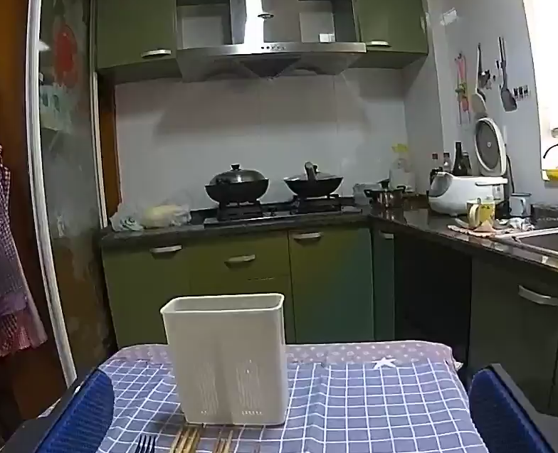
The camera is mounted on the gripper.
Q: Range to the spot at pixel (x=301, y=131)?
A: 2.50 metres.
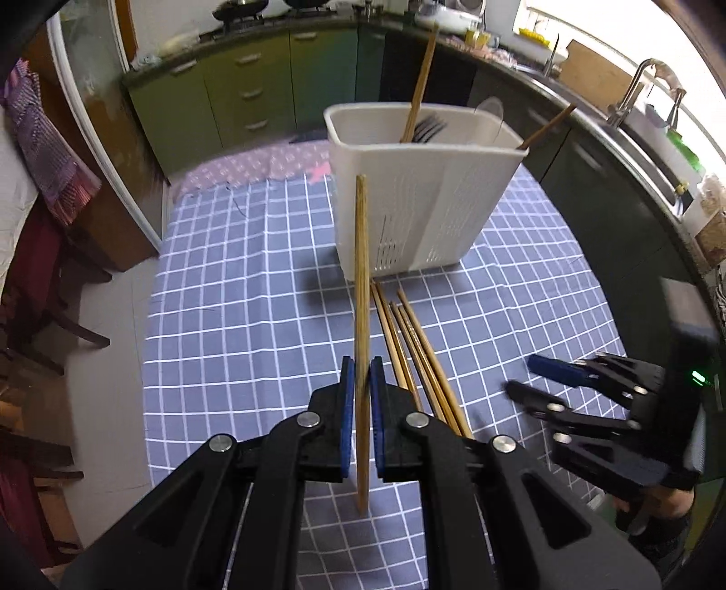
Q: Range to the spot at pixel (x=574, y=376)?
A: 0.16 metres.
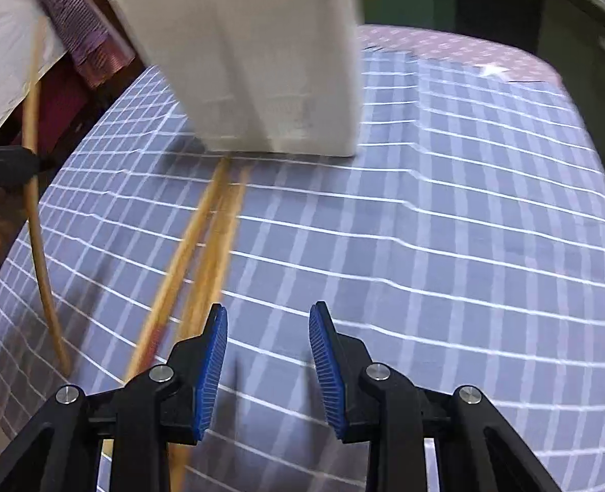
Q: Range to the spot at pixel (x=433, y=3)?
A: 1.16 metres.
